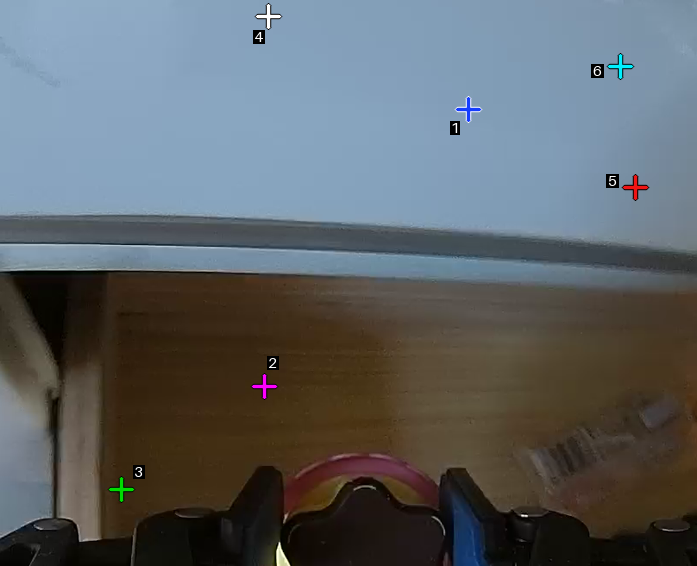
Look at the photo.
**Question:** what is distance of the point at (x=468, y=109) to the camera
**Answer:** approximately 117 mm

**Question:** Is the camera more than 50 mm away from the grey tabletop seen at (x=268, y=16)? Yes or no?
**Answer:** yes

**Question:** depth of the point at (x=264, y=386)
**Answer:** approximately 246 mm

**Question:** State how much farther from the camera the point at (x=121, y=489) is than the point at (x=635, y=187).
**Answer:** approximately 96 mm

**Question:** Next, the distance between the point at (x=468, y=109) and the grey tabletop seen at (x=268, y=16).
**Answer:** approximately 42 mm

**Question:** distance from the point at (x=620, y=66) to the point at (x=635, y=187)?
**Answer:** approximately 39 mm

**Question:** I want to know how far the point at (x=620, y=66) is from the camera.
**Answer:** approximately 139 mm

